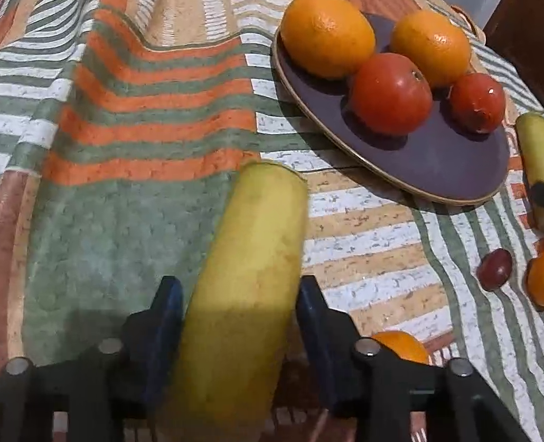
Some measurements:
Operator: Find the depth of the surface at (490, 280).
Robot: around 0.148 m
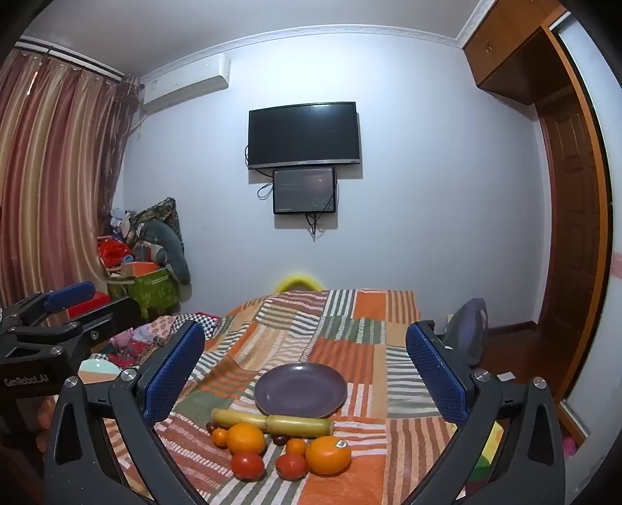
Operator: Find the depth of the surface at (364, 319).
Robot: around 0.750 m
